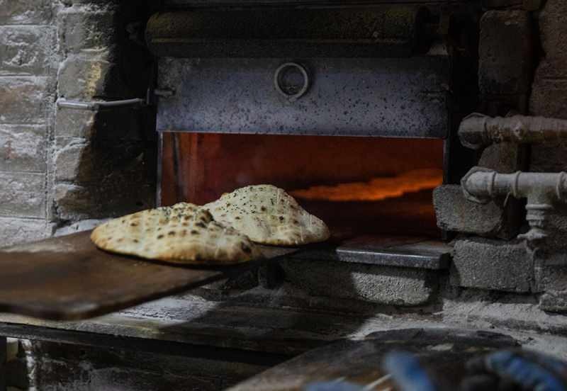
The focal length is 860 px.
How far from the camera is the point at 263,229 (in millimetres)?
2631

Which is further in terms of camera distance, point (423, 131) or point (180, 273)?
point (423, 131)

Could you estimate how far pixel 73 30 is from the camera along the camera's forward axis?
305cm

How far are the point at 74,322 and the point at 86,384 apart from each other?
321 millimetres

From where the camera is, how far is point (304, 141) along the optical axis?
328cm

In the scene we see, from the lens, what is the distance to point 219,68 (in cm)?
302

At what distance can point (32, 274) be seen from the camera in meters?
2.03

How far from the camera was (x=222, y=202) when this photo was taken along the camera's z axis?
9.21 ft

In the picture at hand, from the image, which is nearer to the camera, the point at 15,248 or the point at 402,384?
the point at 402,384

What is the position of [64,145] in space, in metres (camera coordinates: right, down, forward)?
(-0.78, -0.18, 3.08)

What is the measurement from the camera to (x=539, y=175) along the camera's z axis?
2348mm

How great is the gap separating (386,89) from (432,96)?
156 mm

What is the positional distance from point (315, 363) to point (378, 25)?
43.8 inches

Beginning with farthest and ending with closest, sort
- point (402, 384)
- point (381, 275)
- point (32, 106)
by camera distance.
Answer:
point (32, 106), point (381, 275), point (402, 384)

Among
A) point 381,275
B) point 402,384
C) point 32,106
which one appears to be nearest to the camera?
point 402,384

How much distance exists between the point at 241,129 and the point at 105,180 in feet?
1.75

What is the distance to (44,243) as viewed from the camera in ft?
7.89

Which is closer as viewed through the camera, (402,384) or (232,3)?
(402,384)

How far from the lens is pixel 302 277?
2.80 metres

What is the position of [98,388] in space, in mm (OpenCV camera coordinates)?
(-621, 649, 2898)

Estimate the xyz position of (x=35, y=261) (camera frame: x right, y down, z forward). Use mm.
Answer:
(-626, 165, 2172)

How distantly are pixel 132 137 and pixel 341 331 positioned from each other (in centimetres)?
113

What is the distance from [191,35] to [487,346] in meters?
1.38
